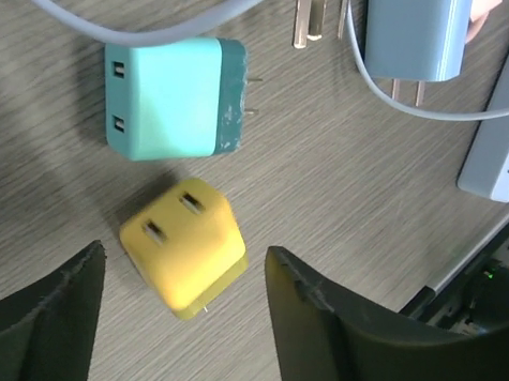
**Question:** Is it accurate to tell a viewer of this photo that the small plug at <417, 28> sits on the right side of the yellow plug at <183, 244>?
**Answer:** yes

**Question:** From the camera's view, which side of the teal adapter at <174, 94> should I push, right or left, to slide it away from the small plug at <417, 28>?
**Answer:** right

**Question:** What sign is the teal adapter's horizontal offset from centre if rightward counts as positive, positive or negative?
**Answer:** negative

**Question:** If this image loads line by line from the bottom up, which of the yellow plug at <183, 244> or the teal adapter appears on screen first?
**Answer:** the yellow plug

